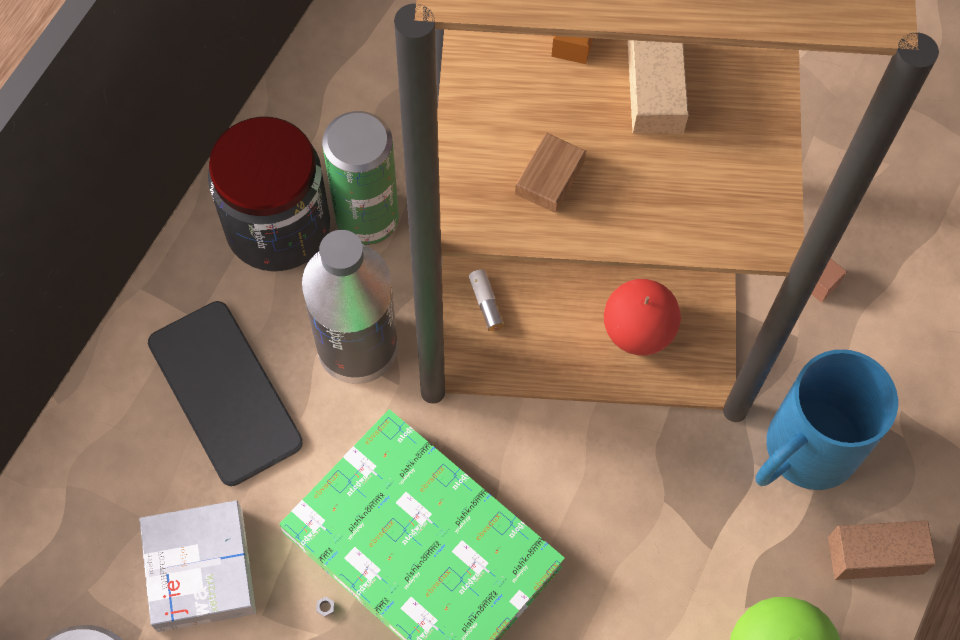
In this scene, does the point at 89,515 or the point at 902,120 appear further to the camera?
the point at 89,515

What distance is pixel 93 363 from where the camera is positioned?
1.206 metres

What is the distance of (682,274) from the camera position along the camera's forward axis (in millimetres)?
1236

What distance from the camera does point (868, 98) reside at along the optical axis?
1.310 m

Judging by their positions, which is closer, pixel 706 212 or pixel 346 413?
pixel 706 212

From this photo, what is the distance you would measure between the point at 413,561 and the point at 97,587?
0.241 meters

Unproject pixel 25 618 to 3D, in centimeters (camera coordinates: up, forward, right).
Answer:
(-22.3, 112.7, -34.0)

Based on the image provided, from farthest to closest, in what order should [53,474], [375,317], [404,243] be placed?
1. [404,243]
2. [53,474]
3. [375,317]

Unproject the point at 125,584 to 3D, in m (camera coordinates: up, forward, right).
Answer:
(-0.200, 1.138, -0.268)

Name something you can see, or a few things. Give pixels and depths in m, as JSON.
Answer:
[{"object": "jar", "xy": [269, 193], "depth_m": 1.141}, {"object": "box", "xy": [197, 566], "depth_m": 1.115}]

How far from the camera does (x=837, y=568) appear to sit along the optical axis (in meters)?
1.135

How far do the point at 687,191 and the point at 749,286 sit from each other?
0.927ft

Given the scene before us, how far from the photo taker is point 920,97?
1311mm

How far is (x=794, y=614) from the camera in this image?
106.4 cm

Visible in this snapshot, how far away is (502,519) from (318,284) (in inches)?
8.92

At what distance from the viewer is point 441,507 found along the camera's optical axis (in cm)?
113.3

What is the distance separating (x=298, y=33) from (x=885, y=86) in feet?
2.305

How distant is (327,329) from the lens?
1105 mm
